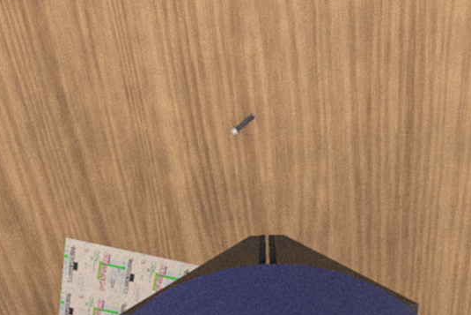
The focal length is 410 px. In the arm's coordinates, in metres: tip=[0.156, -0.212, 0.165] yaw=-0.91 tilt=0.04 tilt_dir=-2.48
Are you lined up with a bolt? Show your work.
Bolt: pixel (242, 124)
Spot straight below the gripper: (262, 109)
Error right in the image: about -0.020 m
Error up in the image: about -0.012 m
Image right, in the arm's axes = (cos(yaw), sin(yaw)) = (cos(-0.91), sin(-0.91)) = (0.614, -0.790)
Image up, in the arm's axes = (-sin(yaw), cos(yaw)) = (0.790, 0.614)
Move = error right * image right + error up * image up = -0.020 * (0.614, -0.790) + (-0.012) * (0.790, 0.614) = (-0.022, 0.008) m
New position = tip + move = (0.156, -0.212) + (-0.022, 0.008) = (0.134, -0.204) m
Length of the move = sqrt((-0.022)^2 + 0.008^2) = 0.023 m
Lined up (within 0.02 m)? 0.023 >= 0.02, so no
